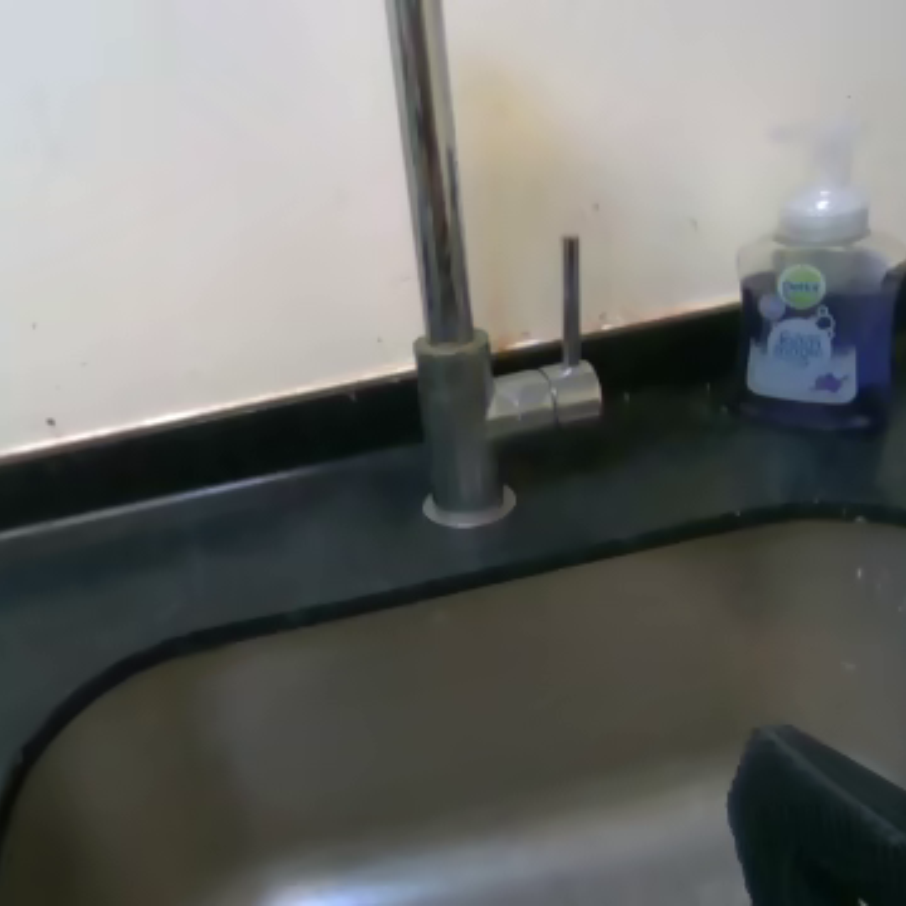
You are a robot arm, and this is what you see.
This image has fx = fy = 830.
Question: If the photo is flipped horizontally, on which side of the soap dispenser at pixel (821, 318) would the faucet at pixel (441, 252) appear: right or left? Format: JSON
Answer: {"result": "right"}

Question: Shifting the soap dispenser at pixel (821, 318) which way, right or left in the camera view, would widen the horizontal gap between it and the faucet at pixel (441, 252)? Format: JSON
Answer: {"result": "right"}

